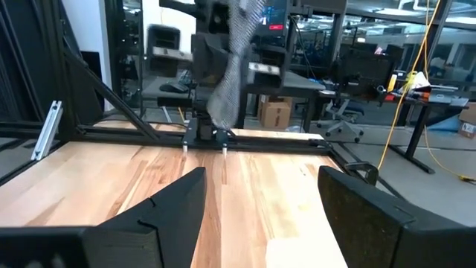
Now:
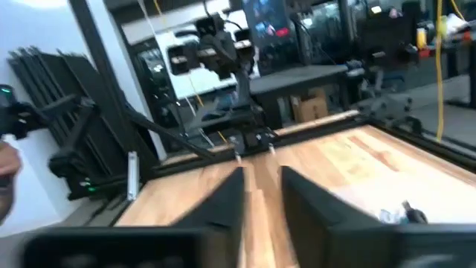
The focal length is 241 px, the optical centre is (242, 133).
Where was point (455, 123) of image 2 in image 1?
[389, 167]
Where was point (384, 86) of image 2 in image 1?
[346, 114]
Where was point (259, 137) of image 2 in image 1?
[214, 132]
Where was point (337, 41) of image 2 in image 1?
[320, 55]
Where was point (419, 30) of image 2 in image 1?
[393, 76]
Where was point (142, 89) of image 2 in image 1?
[108, 27]
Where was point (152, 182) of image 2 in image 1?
[72, 145]
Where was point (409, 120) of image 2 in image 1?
[367, 168]
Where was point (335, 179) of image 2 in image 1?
[280, 211]
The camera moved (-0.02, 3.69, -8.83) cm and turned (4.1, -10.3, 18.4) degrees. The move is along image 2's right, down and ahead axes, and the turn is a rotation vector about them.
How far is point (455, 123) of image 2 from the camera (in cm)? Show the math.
Same point in image 1: (389, 167)
Lens distortion: small
Without the rotation = (389, 167) rotated by (-4.1, 10.3, -18.4) degrees = (464, 127)
Shift in x = 464 - 455 = 9 px, too small to triangulate
Estimated depth: about 240.1 cm
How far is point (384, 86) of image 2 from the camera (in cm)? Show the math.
Same point in image 1: (346, 114)
Lens distortion: small
Without the rotation = (346, 114) rotated by (-4.1, 10.3, -18.4) degrees = (390, 88)
Shift in x = 390 - 384 = 6 px, too small to triangulate
Estimated depth: about 324.3 cm
